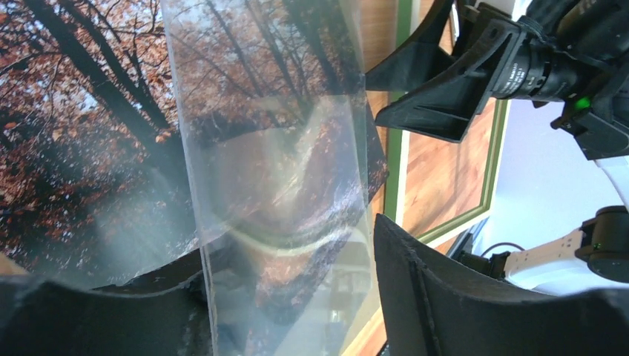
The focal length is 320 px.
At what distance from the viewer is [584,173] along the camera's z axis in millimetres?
789

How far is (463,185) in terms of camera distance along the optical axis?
70.4 cm

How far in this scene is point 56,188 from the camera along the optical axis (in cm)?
15.6

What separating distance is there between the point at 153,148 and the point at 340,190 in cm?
18.6

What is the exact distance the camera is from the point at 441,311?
67 mm

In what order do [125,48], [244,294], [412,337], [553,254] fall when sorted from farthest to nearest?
[553,254]
[125,48]
[244,294]
[412,337]

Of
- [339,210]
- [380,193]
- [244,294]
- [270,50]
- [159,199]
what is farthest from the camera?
[380,193]

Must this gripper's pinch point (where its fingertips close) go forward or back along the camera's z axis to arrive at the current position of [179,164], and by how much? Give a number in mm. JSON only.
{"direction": "forward", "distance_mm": 50}

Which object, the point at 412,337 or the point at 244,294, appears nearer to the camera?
the point at 412,337

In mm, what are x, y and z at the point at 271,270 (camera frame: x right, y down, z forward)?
(-40, 74, 264)

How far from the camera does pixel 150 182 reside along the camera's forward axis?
0.188 meters

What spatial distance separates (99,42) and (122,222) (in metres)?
0.096

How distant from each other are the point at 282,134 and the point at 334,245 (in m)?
0.132

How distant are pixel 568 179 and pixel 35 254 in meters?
1.022

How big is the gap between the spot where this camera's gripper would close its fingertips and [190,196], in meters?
0.101

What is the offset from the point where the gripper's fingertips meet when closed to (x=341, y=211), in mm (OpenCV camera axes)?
(23, 14, 184)

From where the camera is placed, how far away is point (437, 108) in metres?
0.278

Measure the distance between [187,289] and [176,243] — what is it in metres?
0.154

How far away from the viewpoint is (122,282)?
18.3 cm

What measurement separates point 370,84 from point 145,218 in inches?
9.91

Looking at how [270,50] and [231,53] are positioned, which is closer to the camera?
[231,53]

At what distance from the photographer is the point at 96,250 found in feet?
0.564

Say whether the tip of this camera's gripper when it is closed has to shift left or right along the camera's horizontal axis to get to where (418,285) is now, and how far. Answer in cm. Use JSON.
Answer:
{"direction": "right", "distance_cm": 2.7}

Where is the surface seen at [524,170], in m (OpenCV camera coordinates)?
(0.560, -0.030, 0.876)

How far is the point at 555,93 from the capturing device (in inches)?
11.52

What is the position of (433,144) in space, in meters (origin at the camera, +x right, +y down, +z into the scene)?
(0.189, -0.062, 0.535)

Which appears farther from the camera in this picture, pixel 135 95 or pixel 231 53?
pixel 231 53
